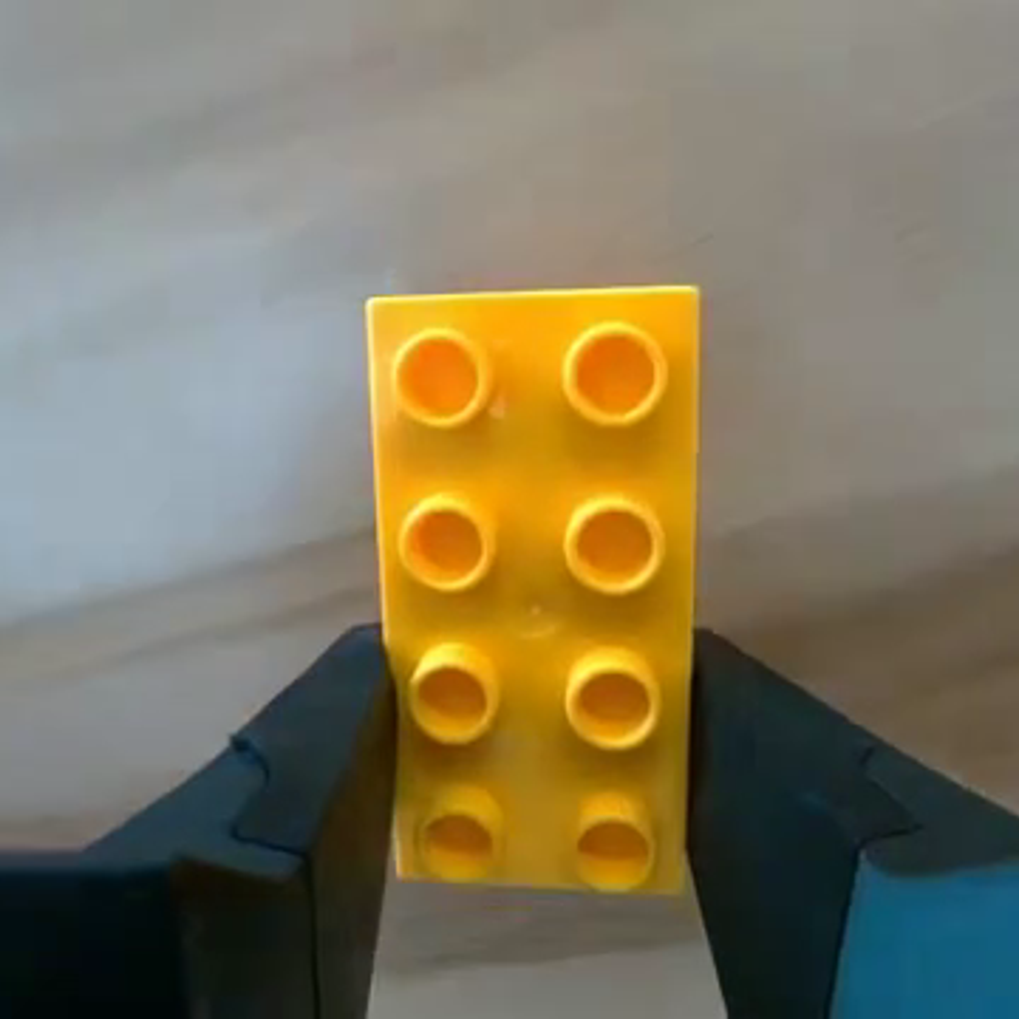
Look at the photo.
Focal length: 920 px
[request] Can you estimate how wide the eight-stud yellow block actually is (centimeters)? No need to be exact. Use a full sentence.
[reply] Side to side, the width of the eight-stud yellow block is about 3cm.
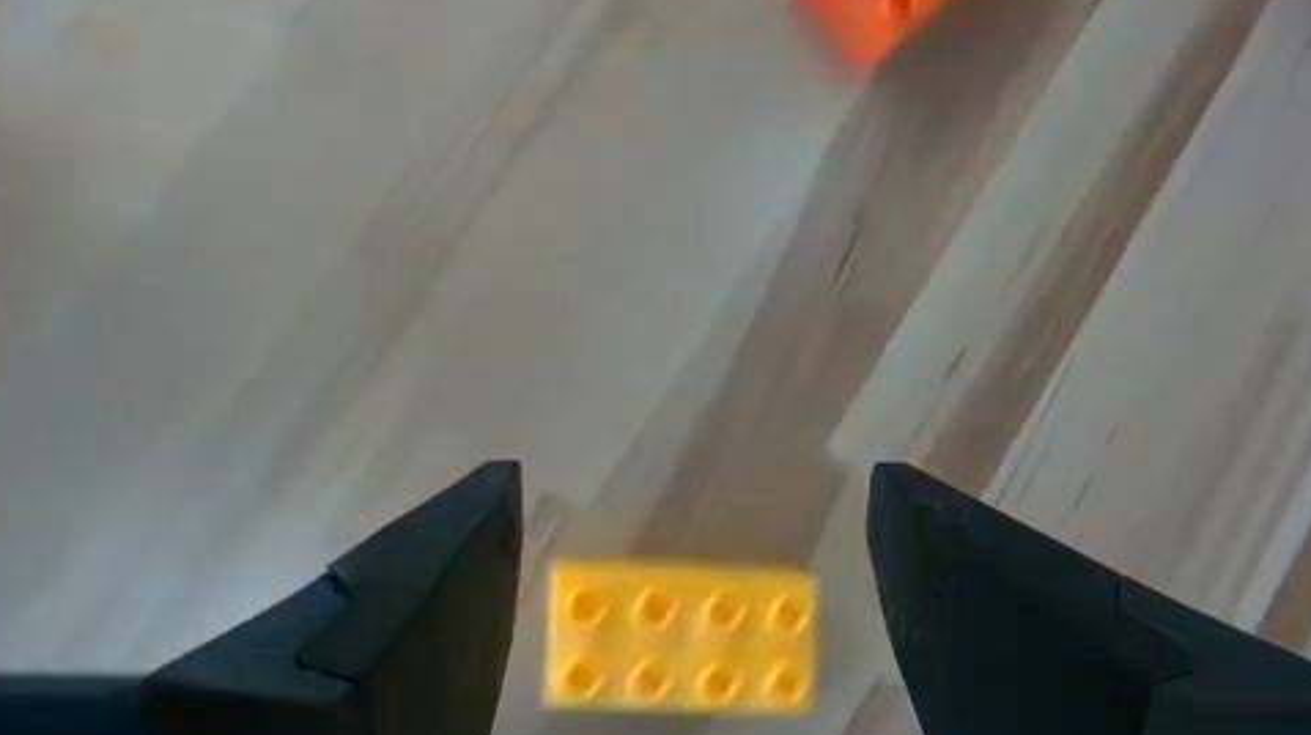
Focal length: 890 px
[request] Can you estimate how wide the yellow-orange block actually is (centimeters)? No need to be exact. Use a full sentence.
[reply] Side to side, the width of the yellow-orange block is about 3cm.
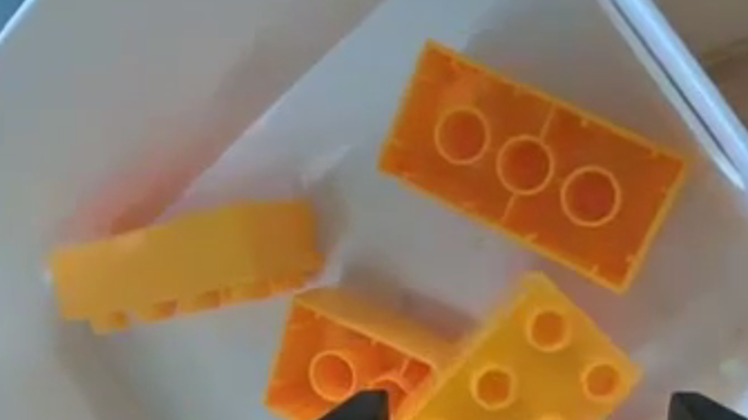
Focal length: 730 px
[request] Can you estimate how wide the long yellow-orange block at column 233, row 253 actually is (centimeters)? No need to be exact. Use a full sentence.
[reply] Side to side, the width of the long yellow-orange block at column 233, row 253 is about 2cm.
